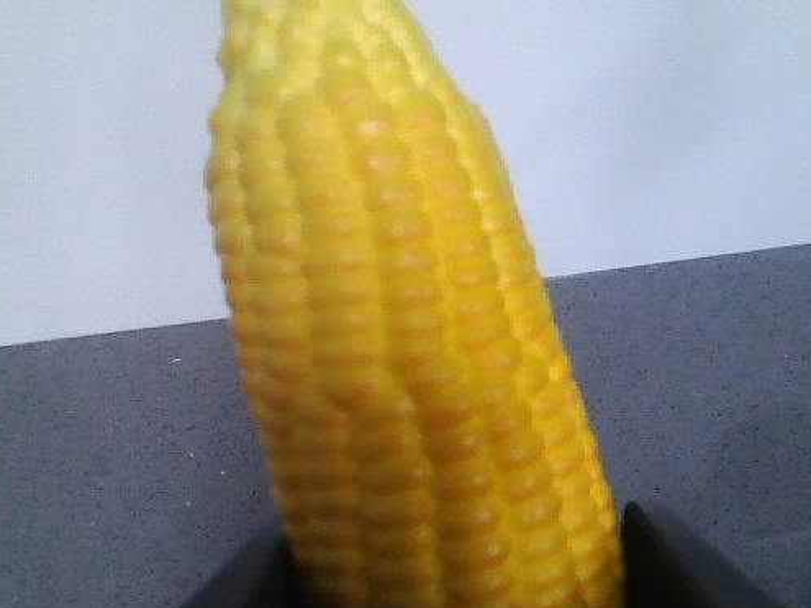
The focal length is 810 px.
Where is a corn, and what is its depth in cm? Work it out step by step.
Position in the image: (444, 495)
Endpoints: (263, 436), (566, 361)
Size in the image = √((566 − 263)² + (436 − 361)²) = 312 px
Actual size ≈ 3.9 cm
Distance from the camera = focal length × actual size / size in the image = 810 × 3.9 / 312 = 10.1 cm
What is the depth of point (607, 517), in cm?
10.7
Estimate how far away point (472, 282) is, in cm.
9.3
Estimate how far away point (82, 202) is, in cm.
49.6
